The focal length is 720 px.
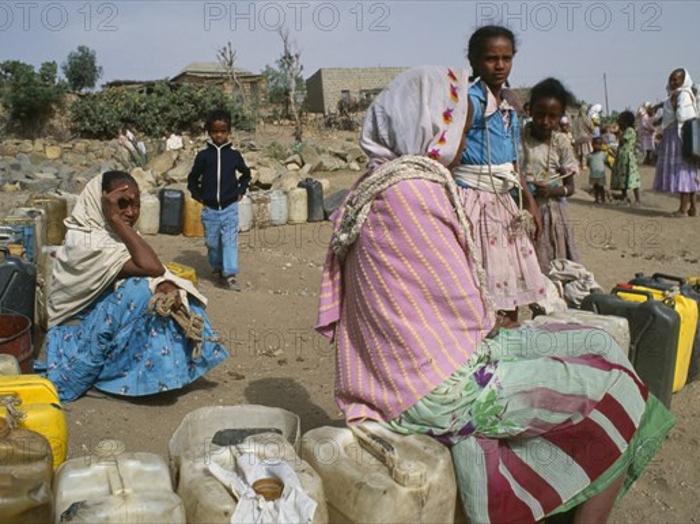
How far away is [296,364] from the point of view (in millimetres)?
4659

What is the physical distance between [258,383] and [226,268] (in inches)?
91.5

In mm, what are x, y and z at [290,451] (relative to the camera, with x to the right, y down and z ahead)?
(-179, 567, 2159)

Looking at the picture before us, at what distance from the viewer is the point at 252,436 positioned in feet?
7.38

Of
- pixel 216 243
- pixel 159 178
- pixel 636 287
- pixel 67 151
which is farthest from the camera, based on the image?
pixel 67 151

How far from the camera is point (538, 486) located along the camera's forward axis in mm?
2235

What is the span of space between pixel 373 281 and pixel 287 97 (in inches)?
1026

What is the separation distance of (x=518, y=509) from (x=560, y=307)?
79.0 inches

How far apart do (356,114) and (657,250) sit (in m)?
18.9

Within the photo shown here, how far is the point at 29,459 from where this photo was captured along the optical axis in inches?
75.0

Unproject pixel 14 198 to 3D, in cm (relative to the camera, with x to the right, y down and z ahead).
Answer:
(-533, -100, 1139)

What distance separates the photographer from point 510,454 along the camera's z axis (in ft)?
7.50

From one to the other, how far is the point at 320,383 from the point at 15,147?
1841 cm

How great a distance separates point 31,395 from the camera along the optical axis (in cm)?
241

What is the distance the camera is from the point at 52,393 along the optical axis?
246 centimetres

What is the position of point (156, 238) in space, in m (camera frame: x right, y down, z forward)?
(-2.36, -0.29, 8.80)

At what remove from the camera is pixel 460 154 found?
259cm

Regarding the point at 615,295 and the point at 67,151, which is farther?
the point at 67,151

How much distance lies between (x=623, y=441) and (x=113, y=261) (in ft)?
8.42

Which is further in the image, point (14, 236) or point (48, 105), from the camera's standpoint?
point (48, 105)

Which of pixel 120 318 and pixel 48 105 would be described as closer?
pixel 120 318

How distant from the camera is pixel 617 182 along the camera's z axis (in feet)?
39.7

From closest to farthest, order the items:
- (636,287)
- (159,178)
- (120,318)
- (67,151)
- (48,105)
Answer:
(120,318), (636,287), (159,178), (67,151), (48,105)
